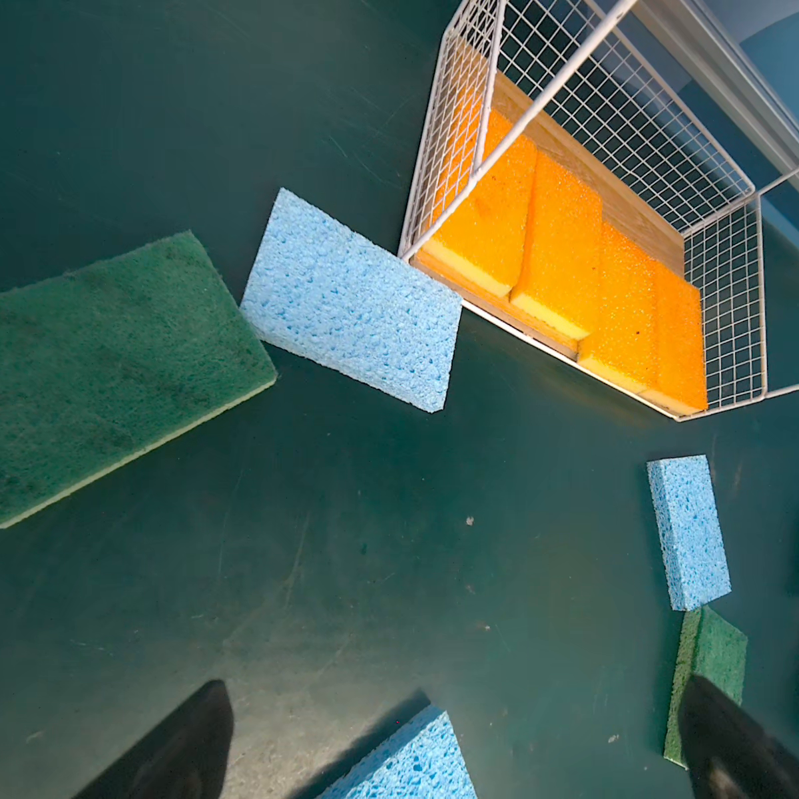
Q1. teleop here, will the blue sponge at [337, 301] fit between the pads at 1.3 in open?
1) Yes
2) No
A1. 2) No

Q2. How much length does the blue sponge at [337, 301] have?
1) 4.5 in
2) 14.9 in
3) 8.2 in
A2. 1) 4.5 in

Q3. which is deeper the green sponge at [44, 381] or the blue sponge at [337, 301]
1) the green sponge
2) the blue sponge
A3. 2) the blue sponge

